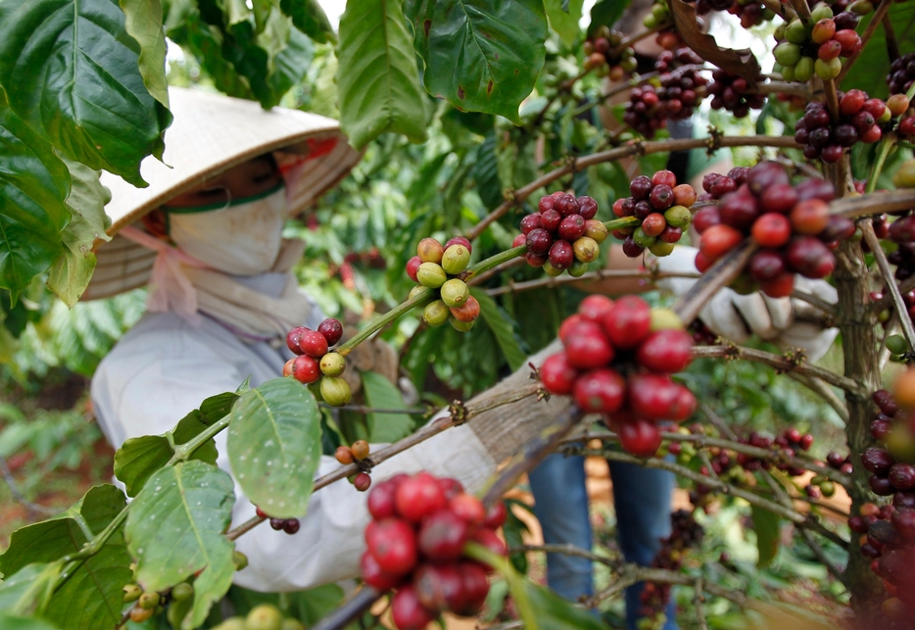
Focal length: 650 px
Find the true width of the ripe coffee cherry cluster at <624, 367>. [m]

0.054 meters.

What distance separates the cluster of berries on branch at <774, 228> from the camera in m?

0.253 meters.

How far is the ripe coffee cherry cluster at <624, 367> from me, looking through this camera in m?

0.256 meters.

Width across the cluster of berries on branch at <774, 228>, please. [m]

0.063 meters.

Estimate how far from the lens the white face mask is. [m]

0.778 meters.

